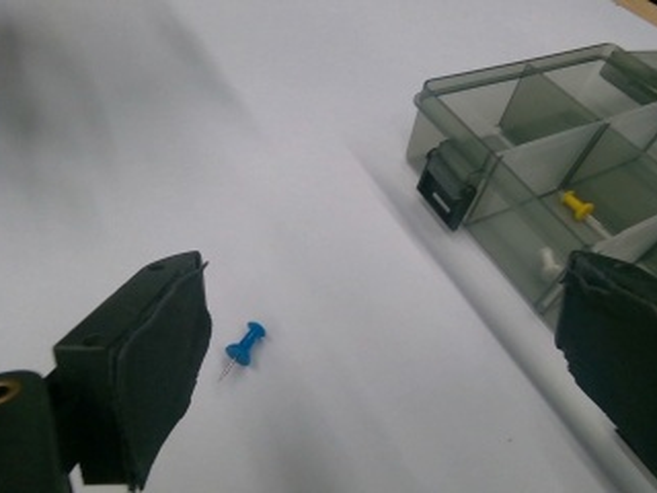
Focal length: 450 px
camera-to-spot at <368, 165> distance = 8.6 inches
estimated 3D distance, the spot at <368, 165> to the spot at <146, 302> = 6.4 inches
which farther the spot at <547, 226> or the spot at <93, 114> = the spot at <93, 114>
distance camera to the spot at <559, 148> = 7.2 inches
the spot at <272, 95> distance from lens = 9.7 inches
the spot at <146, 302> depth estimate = 2.8 inches
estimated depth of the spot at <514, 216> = 6.4 inches
